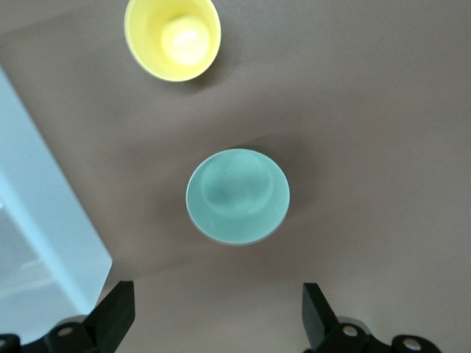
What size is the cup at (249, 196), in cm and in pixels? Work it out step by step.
True size ~ 12.4 cm
Edges: (186, 196), (289, 196)
Apparent size = 289 - 186 = 103 px
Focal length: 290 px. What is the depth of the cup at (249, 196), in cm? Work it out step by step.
Depth = focal length * true size / apparent size = 290 * 12.4 / 103 = 34.9 cm
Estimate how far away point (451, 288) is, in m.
0.456
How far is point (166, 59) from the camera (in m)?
0.305
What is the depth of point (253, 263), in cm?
42.0
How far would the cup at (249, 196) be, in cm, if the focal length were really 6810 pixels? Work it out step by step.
Depth = focal length * true size / apparent size = 6810 * 12.4 / 103 = 819.8 cm
